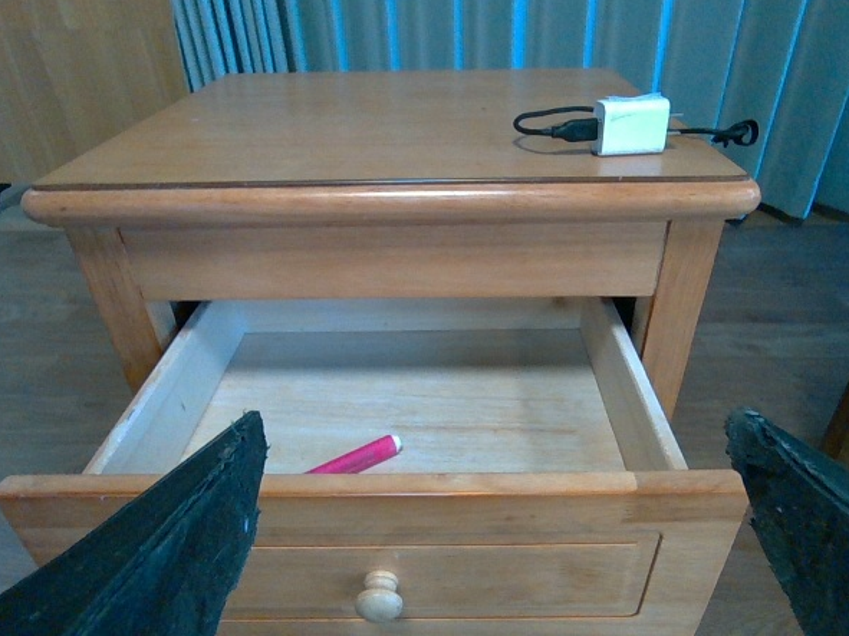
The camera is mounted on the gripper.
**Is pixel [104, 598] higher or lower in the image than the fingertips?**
lower

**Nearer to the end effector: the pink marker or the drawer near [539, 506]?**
the drawer

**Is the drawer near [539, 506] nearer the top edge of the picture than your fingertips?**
no

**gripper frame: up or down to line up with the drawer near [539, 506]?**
down

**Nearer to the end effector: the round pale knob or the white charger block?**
the round pale knob

